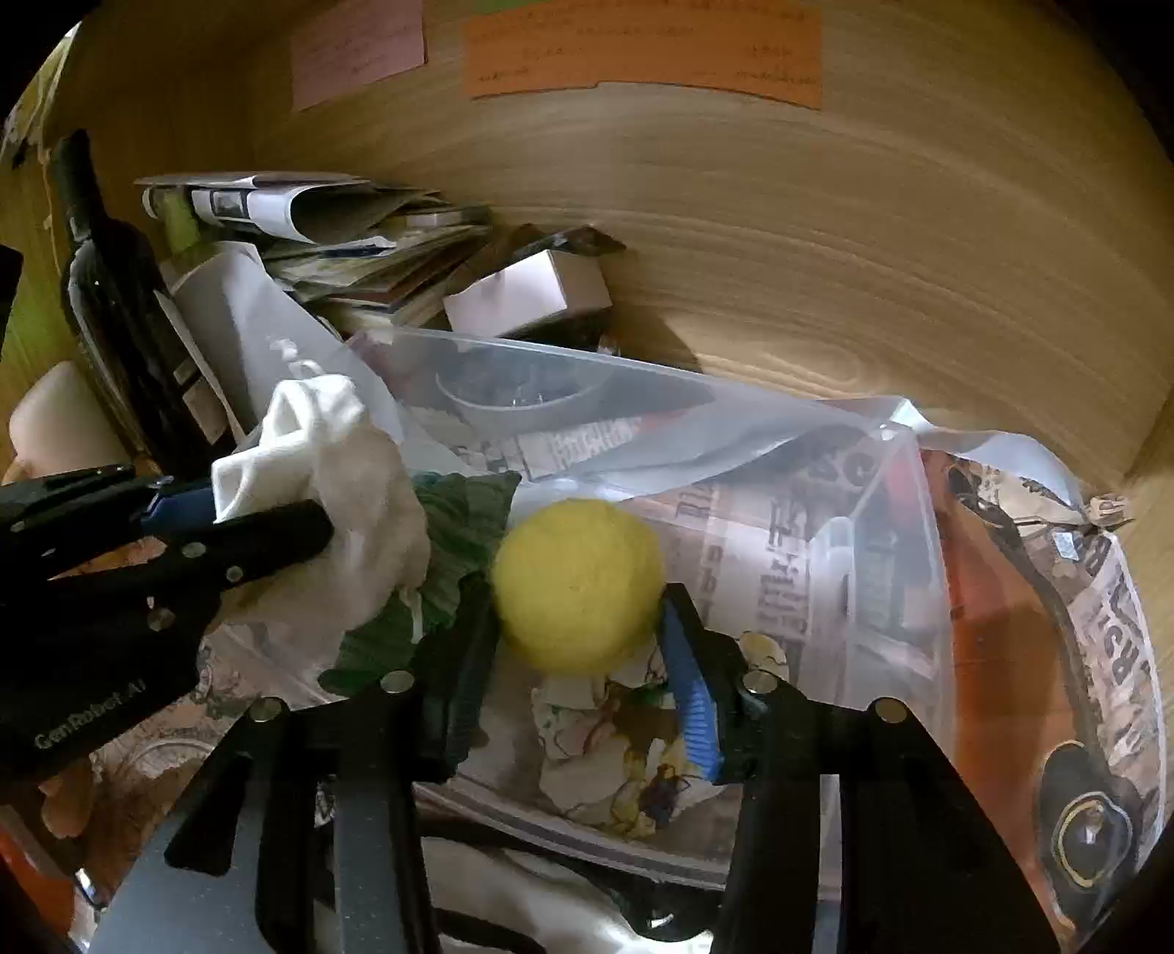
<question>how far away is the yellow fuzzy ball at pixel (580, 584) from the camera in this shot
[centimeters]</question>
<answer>about 10.1 cm</answer>
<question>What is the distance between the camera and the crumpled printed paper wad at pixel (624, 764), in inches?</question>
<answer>about 4.9 in</answer>
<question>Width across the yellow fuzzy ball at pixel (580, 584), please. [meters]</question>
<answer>about 0.042 m</answer>
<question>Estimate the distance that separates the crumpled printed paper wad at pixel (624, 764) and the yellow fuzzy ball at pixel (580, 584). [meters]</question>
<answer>about 0.071 m</answer>
